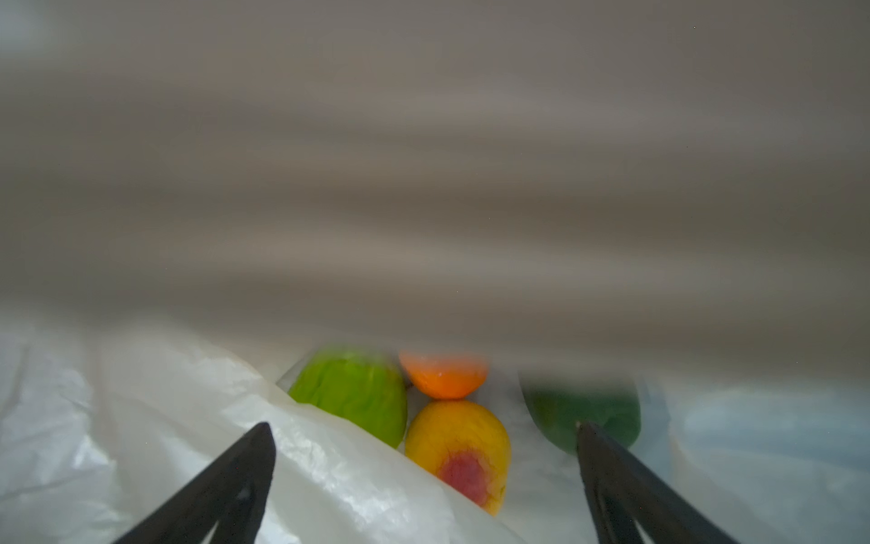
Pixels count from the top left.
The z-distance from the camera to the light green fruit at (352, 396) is 8.2 inches.
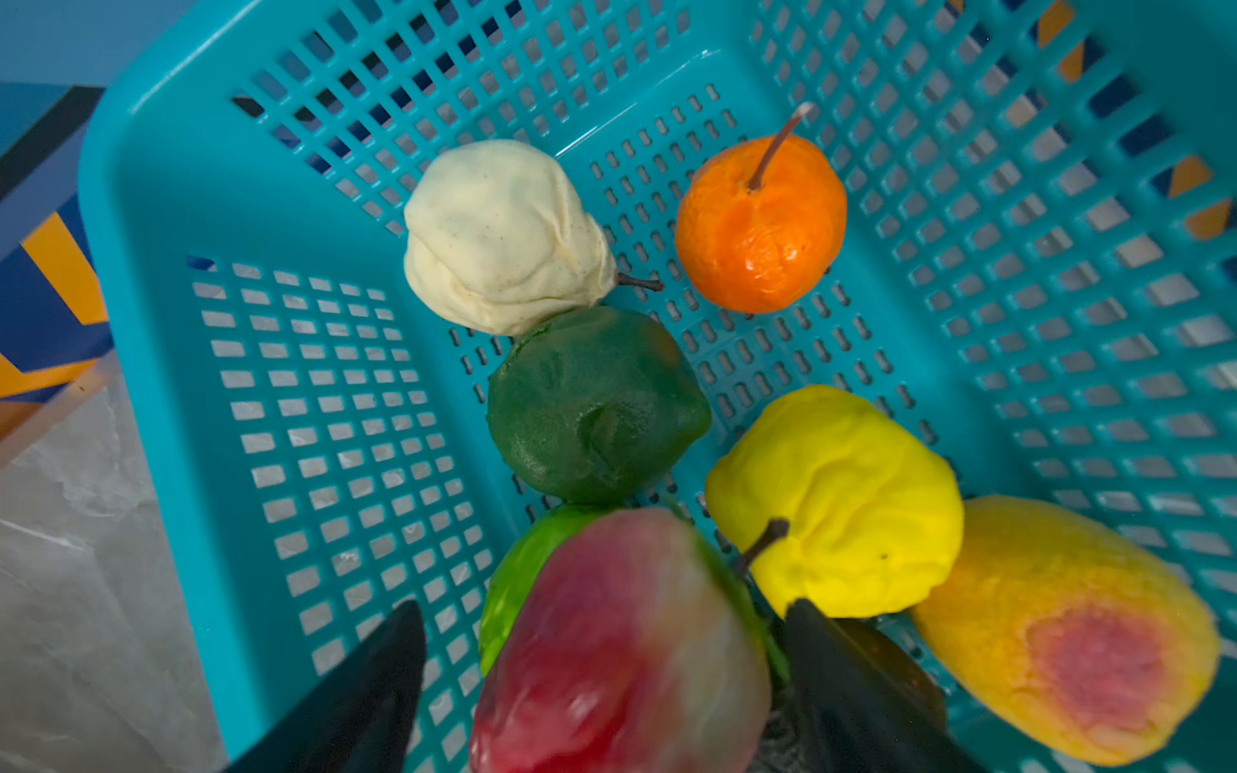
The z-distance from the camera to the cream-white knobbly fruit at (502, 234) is 5.8 inches.
